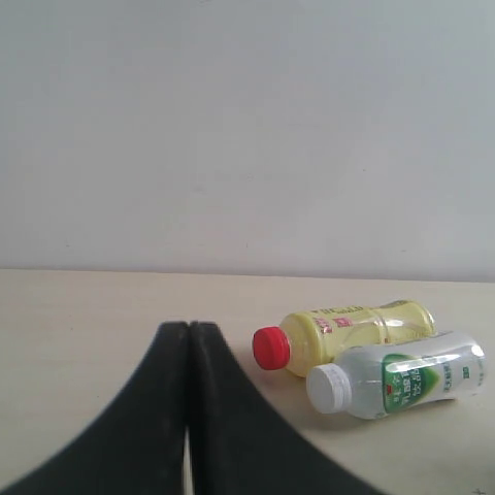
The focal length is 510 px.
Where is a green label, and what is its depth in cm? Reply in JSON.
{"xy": [408, 381], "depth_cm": 44.6}
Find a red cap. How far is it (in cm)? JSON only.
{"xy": [270, 345], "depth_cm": 49.1}
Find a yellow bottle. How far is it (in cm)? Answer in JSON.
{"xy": [309, 337], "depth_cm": 48.9}
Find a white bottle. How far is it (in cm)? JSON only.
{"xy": [371, 382], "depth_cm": 43.6}
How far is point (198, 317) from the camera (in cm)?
60.9
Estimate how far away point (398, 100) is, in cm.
69.3
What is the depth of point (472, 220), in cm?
78.0
